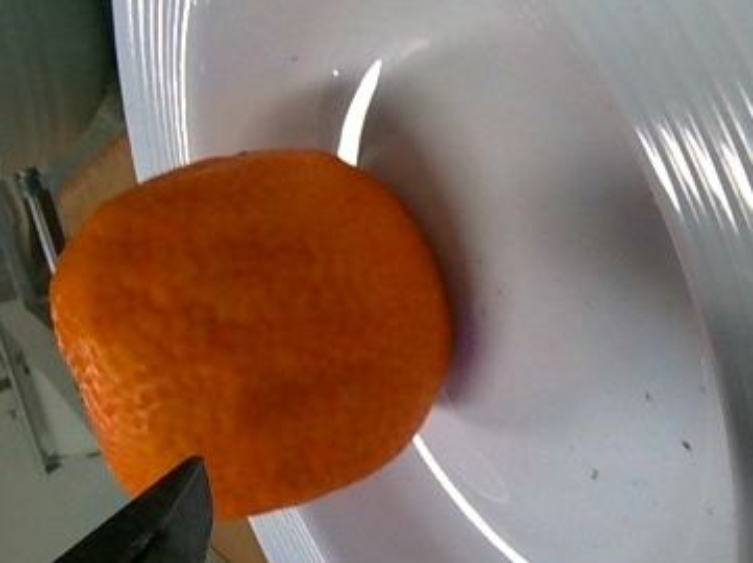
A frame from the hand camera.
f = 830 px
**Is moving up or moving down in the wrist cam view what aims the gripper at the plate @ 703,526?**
Down.

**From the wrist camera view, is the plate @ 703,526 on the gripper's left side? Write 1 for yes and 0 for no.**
0

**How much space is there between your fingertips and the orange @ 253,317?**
Approximately 5.7 cm.

